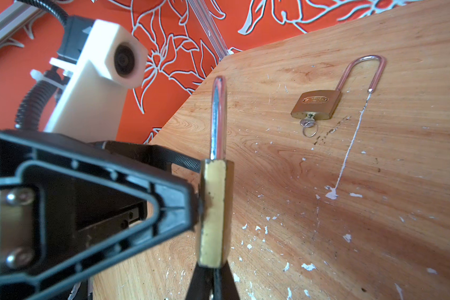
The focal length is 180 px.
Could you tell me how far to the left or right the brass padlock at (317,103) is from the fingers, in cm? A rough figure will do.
16 centimetres right
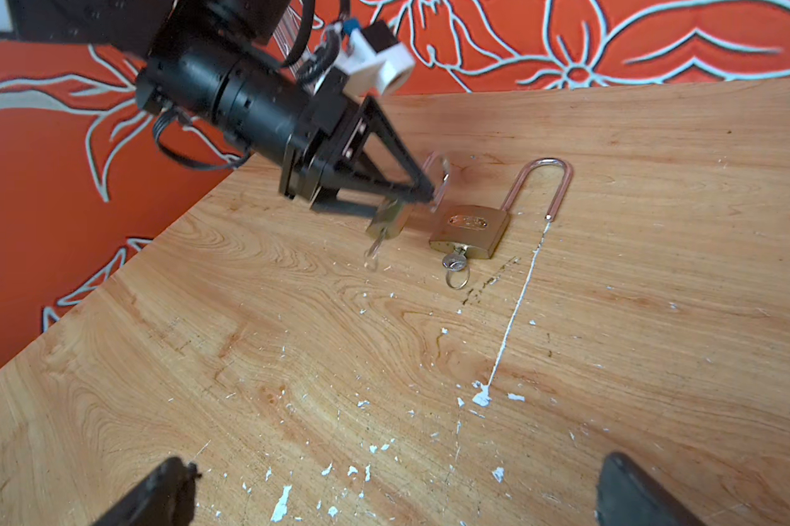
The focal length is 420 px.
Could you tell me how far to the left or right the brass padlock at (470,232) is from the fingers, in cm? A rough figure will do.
7 centimetres right
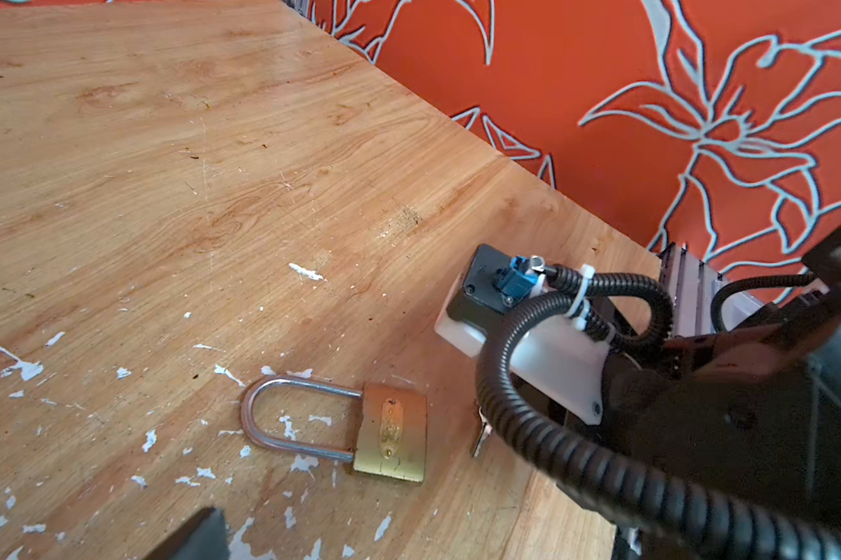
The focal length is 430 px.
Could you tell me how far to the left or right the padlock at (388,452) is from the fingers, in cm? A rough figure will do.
2 centimetres left
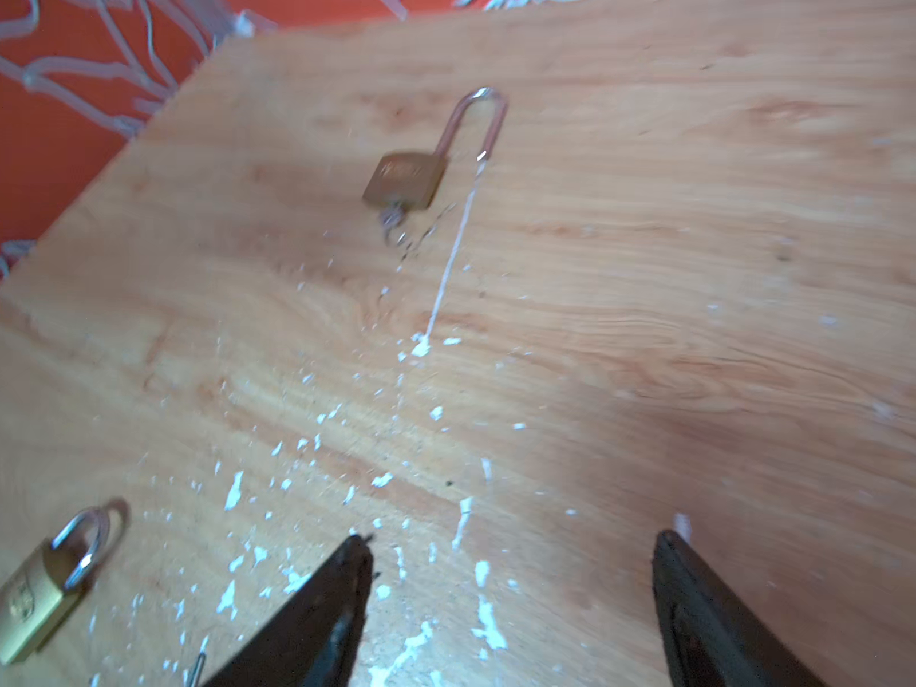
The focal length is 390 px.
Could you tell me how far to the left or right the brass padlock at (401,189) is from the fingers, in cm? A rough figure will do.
8 centimetres left
